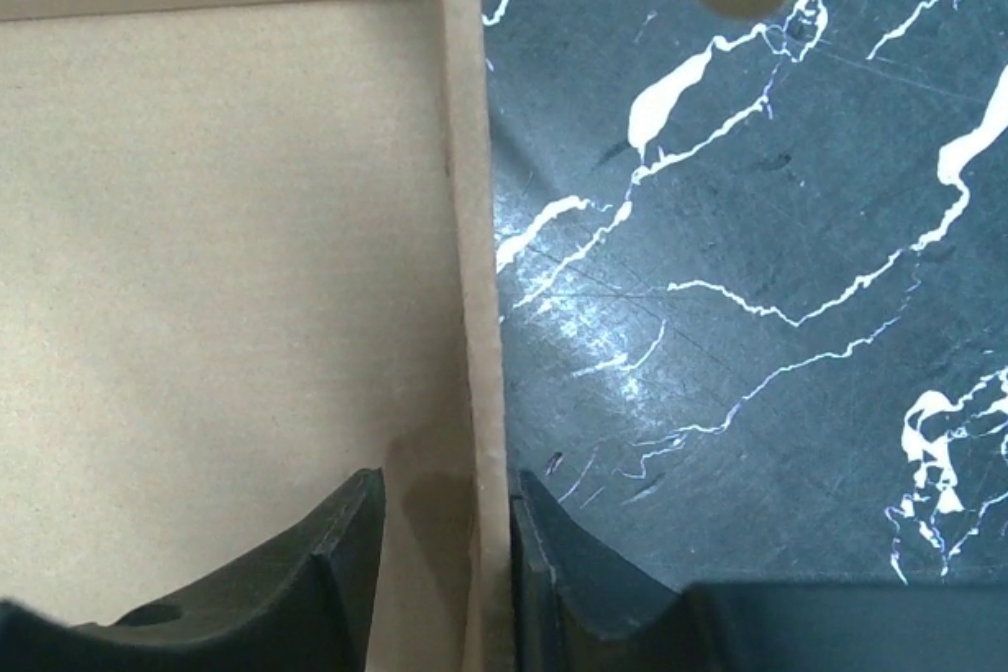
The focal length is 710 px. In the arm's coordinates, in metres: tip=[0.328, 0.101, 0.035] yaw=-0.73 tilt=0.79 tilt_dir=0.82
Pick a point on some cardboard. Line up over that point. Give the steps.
Cardboard: pixel (140, 271)
Where the gripper would land: (440, 471)
Gap right in the image ≈ -0.067 m
Gap up in the image ≈ 0.046 m
Image right, in the arm's axes = (cos(yaw), sin(yaw)) = (cos(-0.73), sin(-0.73)) = (0.745, -0.667)
Image up, in the arm's axes = (-sin(yaw), cos(yaw)) = (0.667, 0.745)
Move = gap right × image right + gap up × image up = -0.067 × (0.745, -0.667) + 0.046 × (0.667, 0.745) = (-0.019, 0.079) m
Goal = tip + move = (0.328, 0.101) + (-0.019, 0.079) = (0.309, 0.180) m
Distance to move = √((-0.019)² + 0.079²) = 0.081 m
Lined up to begin with (within 0.02 m)? 0.081 ≥ 0.02, so no
